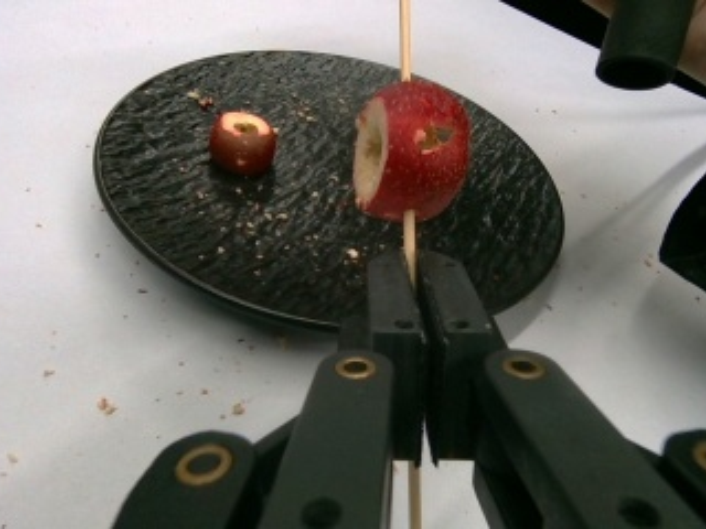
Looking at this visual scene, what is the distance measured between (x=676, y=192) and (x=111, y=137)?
1.056ft

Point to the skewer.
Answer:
(402, 34)

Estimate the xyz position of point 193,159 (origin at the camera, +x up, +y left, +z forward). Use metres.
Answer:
(0.046, 0.071, 0.213)

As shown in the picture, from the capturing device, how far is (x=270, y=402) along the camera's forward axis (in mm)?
154

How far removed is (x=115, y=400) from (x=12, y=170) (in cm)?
12.6

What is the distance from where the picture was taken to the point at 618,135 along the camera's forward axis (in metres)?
0.343

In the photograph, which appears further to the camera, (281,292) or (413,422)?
(281,292)

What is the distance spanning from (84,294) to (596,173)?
28.9 cm

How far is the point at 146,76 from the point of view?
0.282 metres

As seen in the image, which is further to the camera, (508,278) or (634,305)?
(634,305)

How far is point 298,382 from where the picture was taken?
0.160 meters

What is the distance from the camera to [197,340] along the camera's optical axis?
0.164 meters

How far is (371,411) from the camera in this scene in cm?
6.1

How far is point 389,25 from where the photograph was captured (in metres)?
0.417

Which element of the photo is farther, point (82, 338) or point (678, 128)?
point (678, 128)

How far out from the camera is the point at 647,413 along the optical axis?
0.175m

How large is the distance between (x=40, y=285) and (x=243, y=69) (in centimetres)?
16.1

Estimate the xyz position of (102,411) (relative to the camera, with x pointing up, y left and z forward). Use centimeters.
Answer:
(-4.3, 7.4, 14.2)
